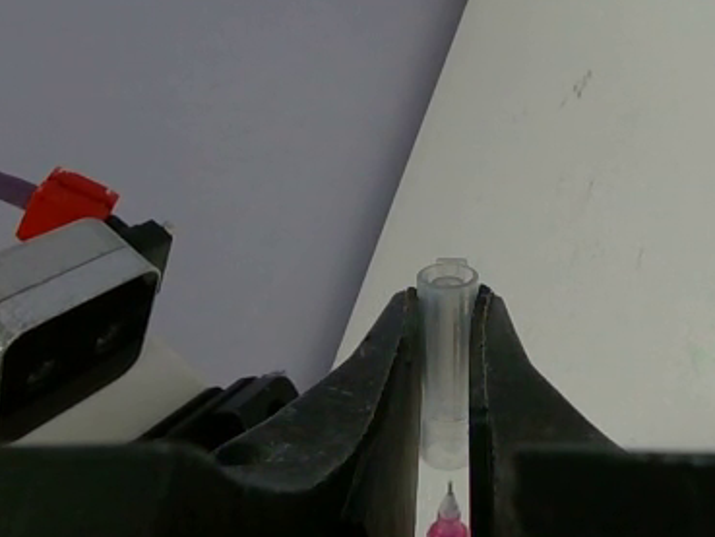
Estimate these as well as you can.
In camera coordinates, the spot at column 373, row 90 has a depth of 0.84 meters.
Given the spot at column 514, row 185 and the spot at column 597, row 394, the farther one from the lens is the spot at column 514, row 185.
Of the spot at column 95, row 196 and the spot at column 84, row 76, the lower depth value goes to the spot at column 95, row 196.
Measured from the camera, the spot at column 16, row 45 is 0.69 meters away.
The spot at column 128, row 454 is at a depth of 0.04 meters.
